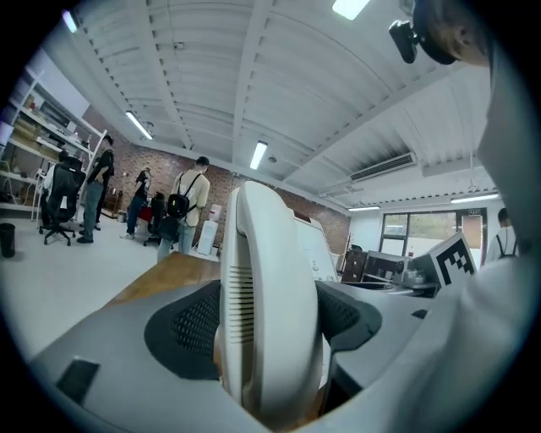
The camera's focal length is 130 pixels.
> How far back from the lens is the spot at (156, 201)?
2.144 m
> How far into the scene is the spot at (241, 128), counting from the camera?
2.161 m
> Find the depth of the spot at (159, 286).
0.299 m
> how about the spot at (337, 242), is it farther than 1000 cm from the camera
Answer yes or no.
No
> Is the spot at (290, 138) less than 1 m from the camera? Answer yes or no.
No
